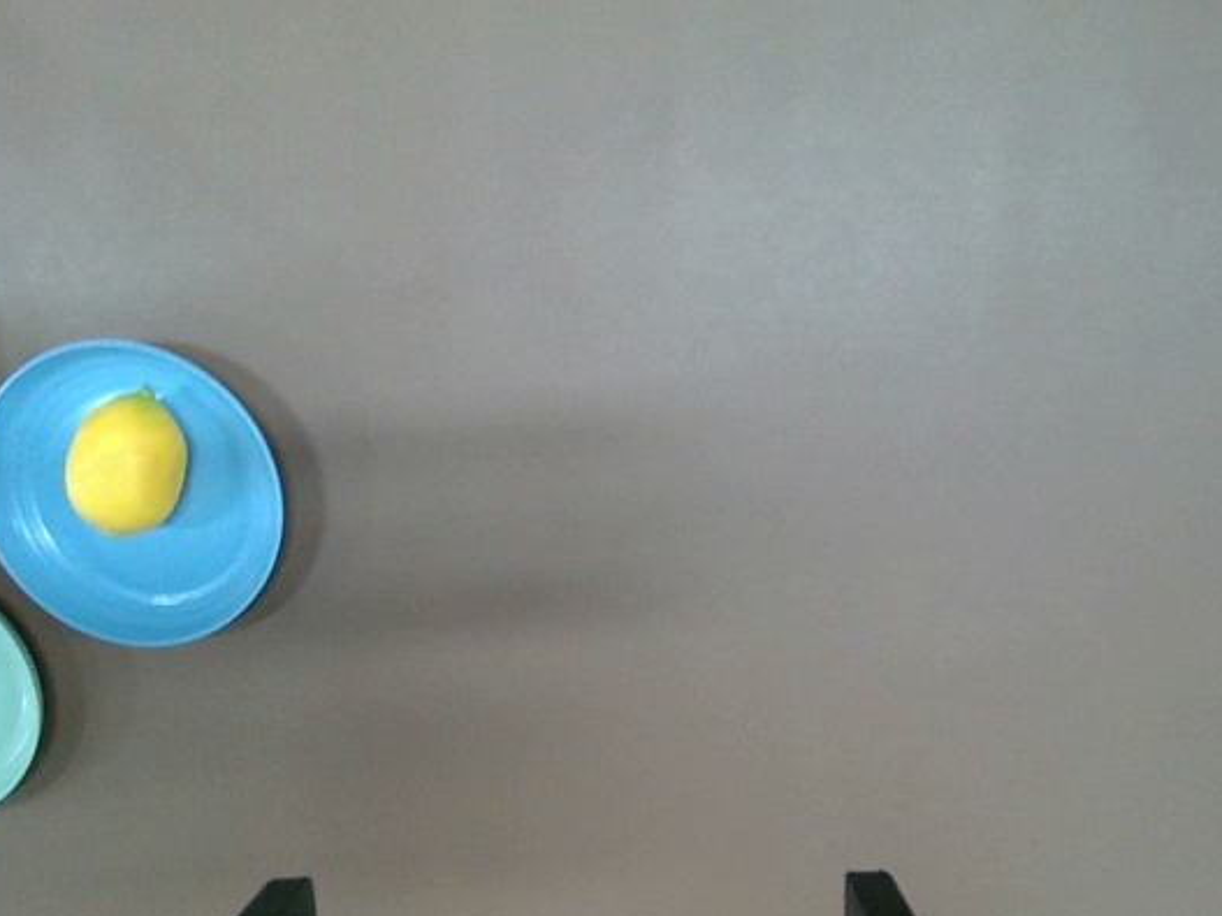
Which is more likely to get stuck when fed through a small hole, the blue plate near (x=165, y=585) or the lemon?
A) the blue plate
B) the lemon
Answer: A
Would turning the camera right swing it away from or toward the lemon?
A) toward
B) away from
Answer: B
